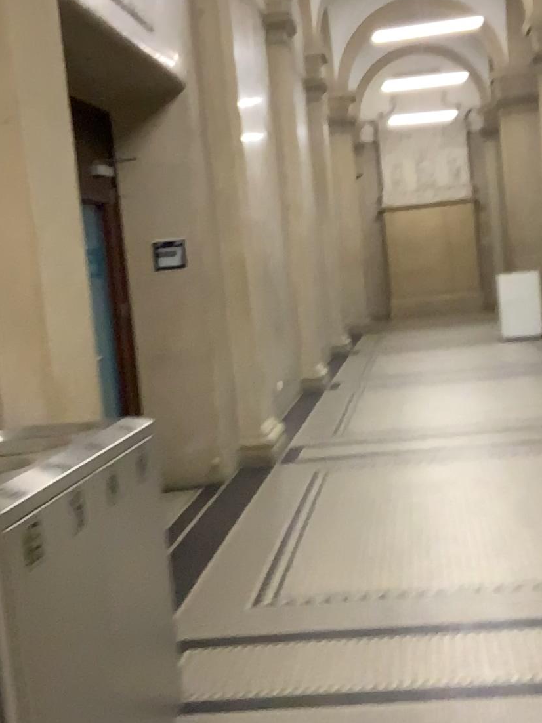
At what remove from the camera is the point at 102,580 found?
8.81 ft

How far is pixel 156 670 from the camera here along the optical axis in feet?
10.0

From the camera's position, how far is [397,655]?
12.5 ft

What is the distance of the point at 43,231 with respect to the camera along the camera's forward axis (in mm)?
3566

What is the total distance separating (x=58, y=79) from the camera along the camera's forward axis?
3.73 metres

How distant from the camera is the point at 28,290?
139 inches

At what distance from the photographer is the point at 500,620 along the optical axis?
406cm

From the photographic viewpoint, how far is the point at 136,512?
2.96 m
